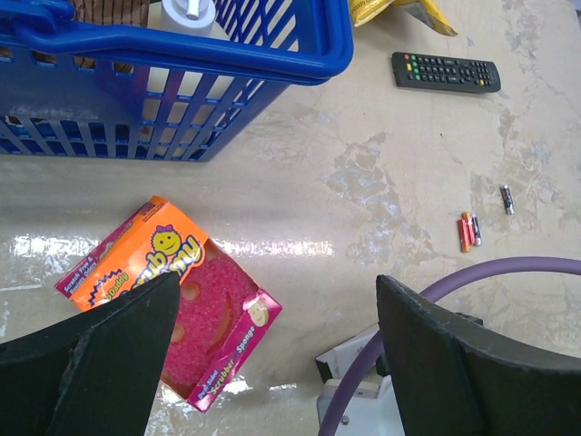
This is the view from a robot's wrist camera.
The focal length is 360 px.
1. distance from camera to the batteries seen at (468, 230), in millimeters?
460
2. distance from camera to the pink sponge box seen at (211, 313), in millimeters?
284
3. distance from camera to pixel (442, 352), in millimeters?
81
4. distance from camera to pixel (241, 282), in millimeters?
300
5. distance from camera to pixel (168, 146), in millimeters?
285
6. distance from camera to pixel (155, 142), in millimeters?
274
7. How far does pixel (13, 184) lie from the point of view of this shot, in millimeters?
282
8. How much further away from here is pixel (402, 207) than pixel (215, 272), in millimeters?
142
